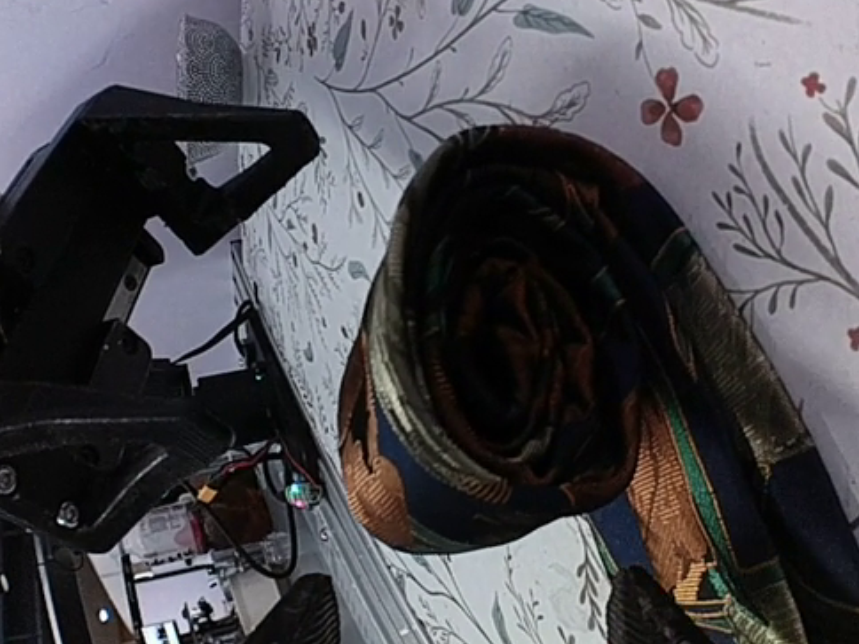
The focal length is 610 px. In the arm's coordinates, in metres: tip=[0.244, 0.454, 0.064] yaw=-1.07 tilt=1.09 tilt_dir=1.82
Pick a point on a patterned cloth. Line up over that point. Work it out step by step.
Patterned cloth: pixel (554, 364)
Where the gripper would land: (651, 518)
Error right in the picture ≈ -0.012 m
Error up in the picture ≈ 0.034 m
Picture right, in the arm's axes = (cos(yaw), sin(yaw)) = (cos(-1.07), sin(-1.07)) = (0.480, -0.877)
Picture up, in the arm's axes = (-sin(yaw), cos(yaw)) = (0.877, 0.480)
Move = error right · picture right + error up · picture up = -0.012 · (0.480, -0.877) + 0.034 · (0.877, 0.480) = (0.024, 0.027) m
Target = tip + move = (0.244, 0.454) + (0.024, 0.027) = (0.268, 0.481) m
Length of the move = √(0.024² + 0.027²) = 0.036 m
Lined up before the move (within 0.02 m)? 0.036 ≥ 0.02, so no
